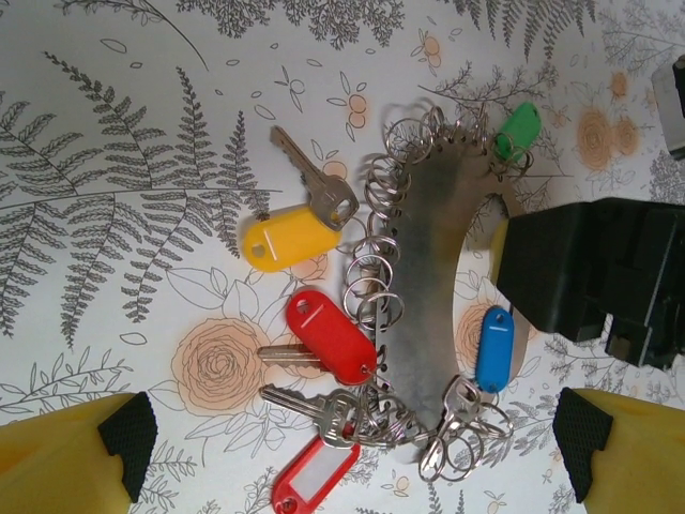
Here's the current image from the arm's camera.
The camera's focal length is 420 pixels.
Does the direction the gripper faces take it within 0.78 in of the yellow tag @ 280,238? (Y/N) N.
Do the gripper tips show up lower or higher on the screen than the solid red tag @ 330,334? Lower.
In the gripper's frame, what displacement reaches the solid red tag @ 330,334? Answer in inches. Left by 0.4 in, down by 1.5 in and forward by 3.2 in.
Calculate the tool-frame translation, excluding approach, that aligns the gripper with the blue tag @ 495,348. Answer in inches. Right by 3.3 in and down by 3.2 in.
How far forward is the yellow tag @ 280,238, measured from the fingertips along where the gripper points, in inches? 3.7 in.
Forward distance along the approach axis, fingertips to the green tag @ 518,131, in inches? 7.6 in.
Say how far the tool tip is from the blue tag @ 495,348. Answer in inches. 6.7 in.
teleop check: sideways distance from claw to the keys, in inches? Left by 0.5 in.
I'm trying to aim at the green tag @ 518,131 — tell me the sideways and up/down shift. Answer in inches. Right by 4.1 in and up by 1.2 in.
